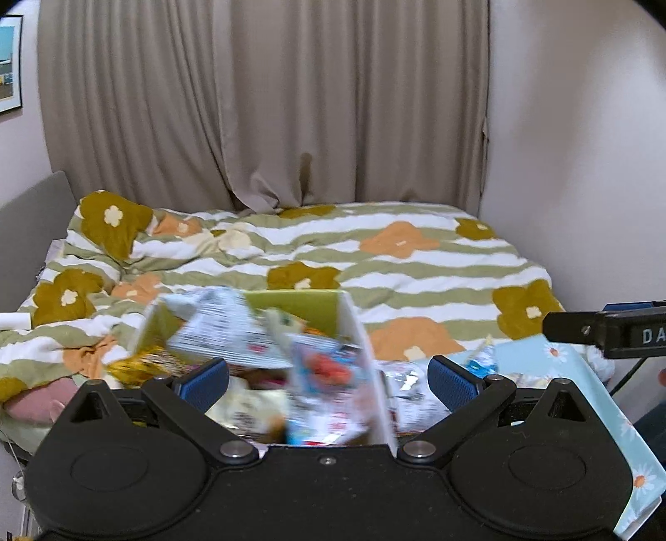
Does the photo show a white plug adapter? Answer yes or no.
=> no
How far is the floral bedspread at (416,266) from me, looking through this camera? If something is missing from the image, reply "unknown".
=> 37.3 in
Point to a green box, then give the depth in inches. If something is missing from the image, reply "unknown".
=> (298,306), 15.1 in
